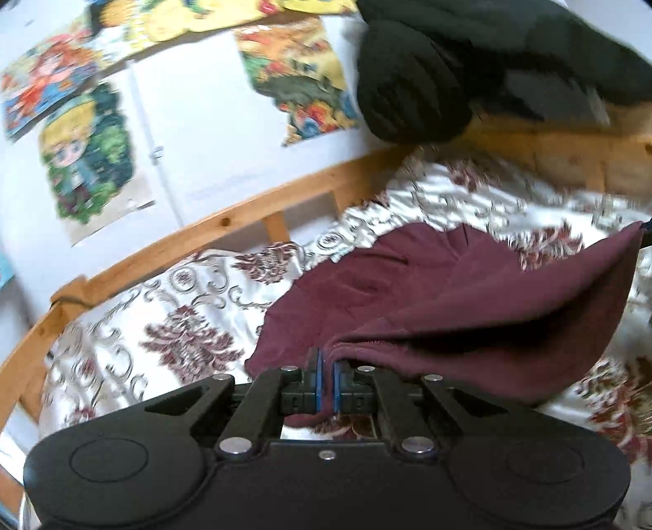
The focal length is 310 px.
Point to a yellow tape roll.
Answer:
I'd need a view that shows the yellow tape roll, and this one doesn't.
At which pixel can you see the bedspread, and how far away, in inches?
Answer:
column 166, row 327, 18.7 inches
